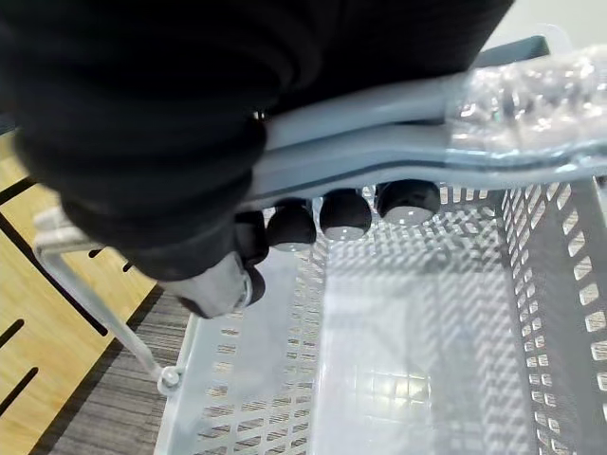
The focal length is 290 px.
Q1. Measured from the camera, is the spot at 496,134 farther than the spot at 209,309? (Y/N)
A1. N

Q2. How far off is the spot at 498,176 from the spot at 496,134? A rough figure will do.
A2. 1 centimetre

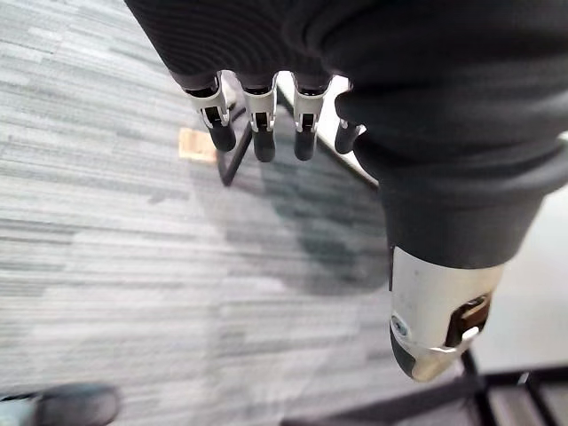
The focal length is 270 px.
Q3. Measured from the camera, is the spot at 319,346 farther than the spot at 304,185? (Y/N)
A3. N

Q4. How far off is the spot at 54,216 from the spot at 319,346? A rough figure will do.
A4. 62 centimetres

